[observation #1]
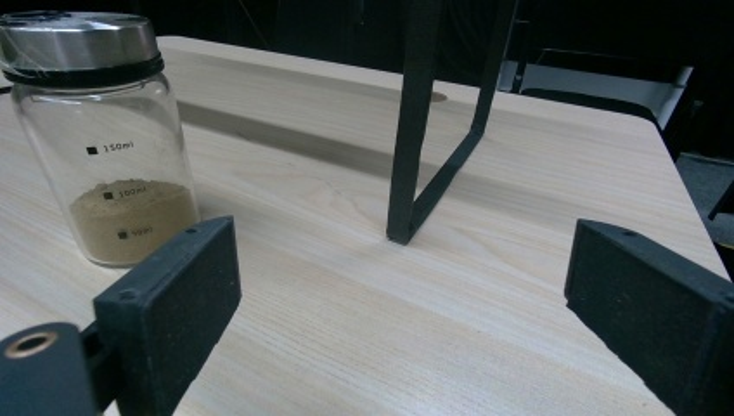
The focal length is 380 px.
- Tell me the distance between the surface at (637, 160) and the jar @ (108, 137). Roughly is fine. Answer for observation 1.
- 32 centimeters
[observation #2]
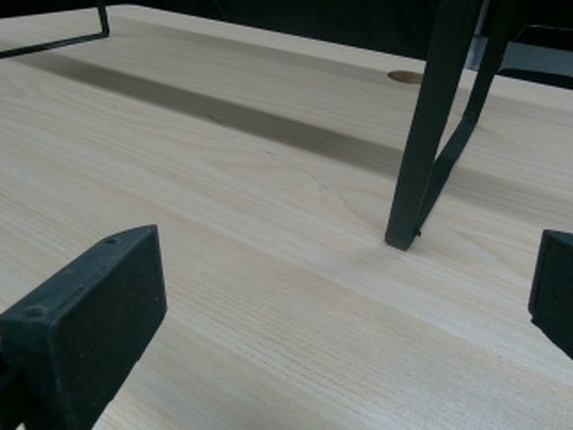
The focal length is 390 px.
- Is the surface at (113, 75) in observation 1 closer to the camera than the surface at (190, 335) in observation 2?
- yep
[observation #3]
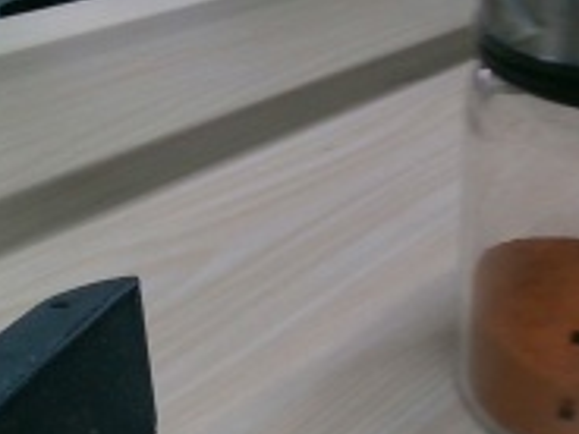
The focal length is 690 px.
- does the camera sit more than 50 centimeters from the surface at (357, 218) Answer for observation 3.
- nope
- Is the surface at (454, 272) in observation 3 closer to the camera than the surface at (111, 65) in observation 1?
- nope
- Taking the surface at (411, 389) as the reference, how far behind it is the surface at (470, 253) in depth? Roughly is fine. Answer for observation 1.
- 6 centimeters
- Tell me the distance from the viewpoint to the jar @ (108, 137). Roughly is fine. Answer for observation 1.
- 12 centimeters
